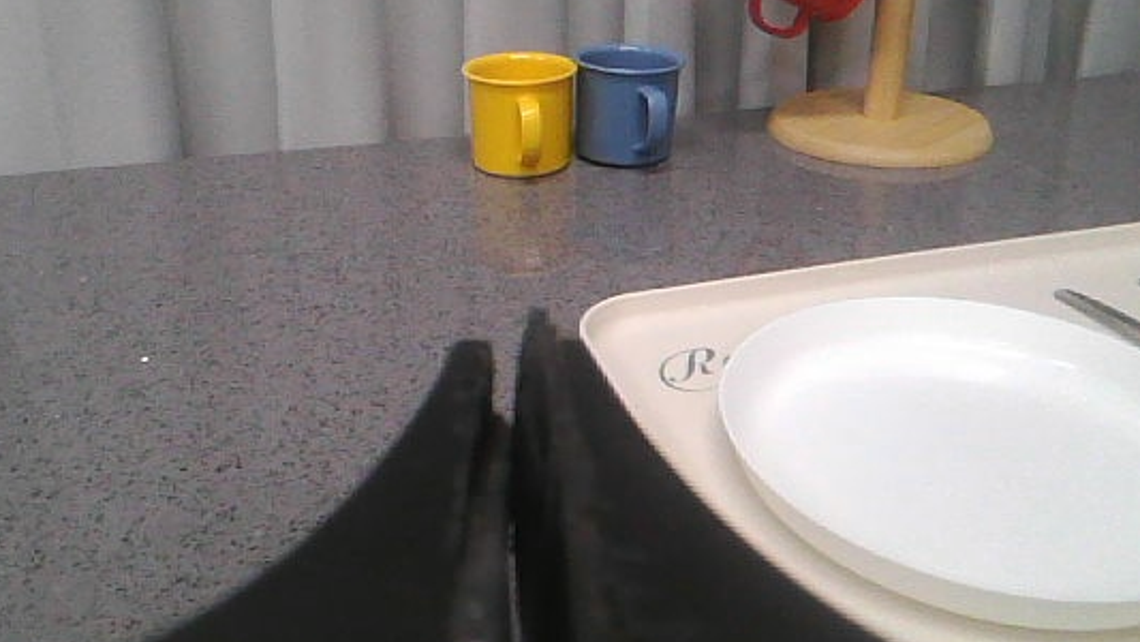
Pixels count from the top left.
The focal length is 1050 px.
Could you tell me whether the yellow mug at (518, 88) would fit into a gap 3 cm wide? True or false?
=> False
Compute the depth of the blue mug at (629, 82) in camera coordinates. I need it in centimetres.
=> 68.5
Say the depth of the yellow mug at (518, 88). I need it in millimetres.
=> 665
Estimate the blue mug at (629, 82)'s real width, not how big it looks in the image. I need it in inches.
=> 2.6
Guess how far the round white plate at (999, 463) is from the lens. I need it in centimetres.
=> 39.1
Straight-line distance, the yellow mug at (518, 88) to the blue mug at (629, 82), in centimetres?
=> 7.5
